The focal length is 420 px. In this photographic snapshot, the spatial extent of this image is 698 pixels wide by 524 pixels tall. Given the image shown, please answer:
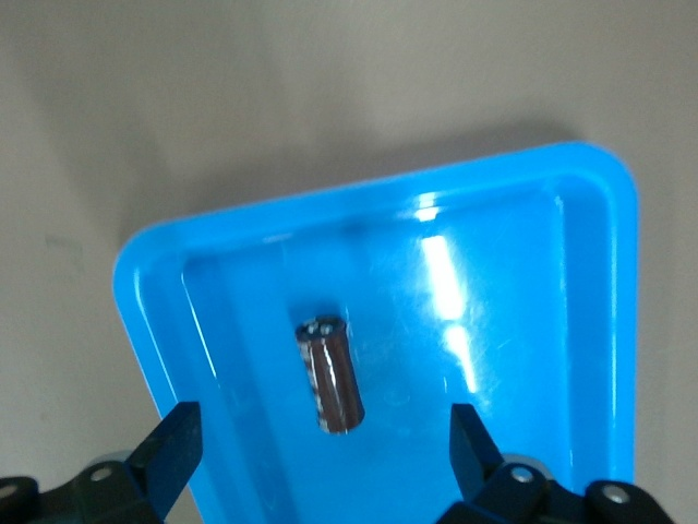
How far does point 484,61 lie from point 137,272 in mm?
202

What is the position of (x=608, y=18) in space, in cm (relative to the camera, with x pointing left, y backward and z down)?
(-12.6, -20.7, -12.2)

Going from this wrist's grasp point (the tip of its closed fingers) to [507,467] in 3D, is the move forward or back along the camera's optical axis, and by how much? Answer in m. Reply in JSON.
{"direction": "back", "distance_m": 0.056}

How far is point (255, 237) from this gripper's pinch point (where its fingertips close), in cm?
9.5

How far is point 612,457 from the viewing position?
25.1 centimetres

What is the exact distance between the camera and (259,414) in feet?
0.875

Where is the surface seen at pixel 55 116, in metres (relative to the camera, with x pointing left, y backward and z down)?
(0.152, -0.214, -0.077)

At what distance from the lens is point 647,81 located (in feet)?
0.708

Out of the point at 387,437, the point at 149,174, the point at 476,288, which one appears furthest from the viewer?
the point at 387,437

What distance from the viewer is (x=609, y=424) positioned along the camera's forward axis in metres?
0.245

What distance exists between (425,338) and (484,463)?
14.0 centimetres

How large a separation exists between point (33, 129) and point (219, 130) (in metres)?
0.096

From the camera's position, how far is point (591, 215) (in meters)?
0.215

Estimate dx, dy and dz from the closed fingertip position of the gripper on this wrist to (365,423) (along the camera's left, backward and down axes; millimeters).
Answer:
(-19, -107, 38)

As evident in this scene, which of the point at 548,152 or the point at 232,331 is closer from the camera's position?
the point at 548,152

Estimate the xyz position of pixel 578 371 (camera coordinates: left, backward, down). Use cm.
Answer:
(-13.8, -25.5, 6.4)

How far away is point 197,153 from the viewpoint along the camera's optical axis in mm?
222

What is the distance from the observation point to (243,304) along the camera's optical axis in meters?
0.244

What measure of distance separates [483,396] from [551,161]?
0.150 metres

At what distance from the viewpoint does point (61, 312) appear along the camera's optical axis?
247mm

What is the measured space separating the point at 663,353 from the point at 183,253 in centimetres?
29.2

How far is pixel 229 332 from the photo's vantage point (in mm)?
249

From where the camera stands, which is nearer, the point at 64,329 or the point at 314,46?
the point at 314,46

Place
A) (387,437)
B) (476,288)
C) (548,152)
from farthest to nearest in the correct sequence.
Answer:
1. (387,437)
2. (476,288)
3. (548,152)

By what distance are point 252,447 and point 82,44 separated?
0.245m

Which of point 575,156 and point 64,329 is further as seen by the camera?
point 64,329

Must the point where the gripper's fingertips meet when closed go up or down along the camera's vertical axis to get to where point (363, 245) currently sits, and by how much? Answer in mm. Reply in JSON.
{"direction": "up", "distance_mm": 74}
